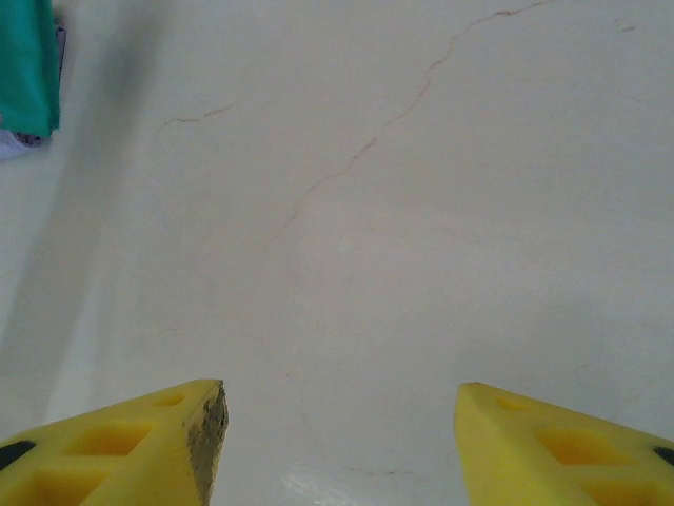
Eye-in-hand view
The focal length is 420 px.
which is deeper pixel 496,75 or pixel 175,260 Looks like pixel 175,260.
which is deeper pixel 284,364 or pixel 514,265 Looks like pixel 284,364.
which is deeper pixel 266,195 or pixel 500,380 Looks like pixel 266,195.
What's the camera depth reading for pixel 318,401? Maybe 23.5 centimetres.
Next, the distance between pixel 318,401 and pixel 175,260. The distance is about 15.3 centimetres.
